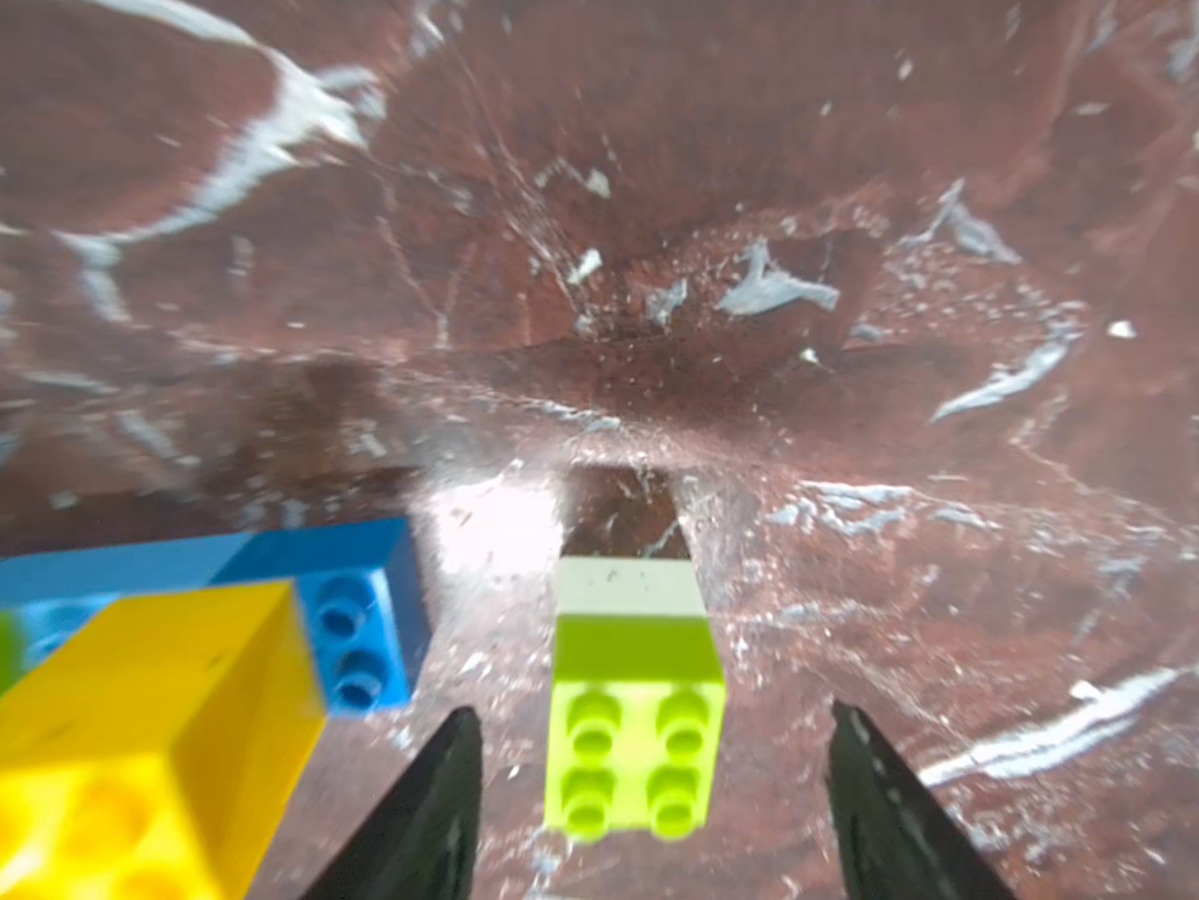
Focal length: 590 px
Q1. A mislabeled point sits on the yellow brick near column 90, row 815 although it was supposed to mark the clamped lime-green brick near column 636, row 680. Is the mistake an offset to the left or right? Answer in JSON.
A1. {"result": "left"}

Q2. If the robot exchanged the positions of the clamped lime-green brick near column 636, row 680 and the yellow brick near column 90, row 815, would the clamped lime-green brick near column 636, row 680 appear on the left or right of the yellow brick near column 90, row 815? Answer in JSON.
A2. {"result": "left"}

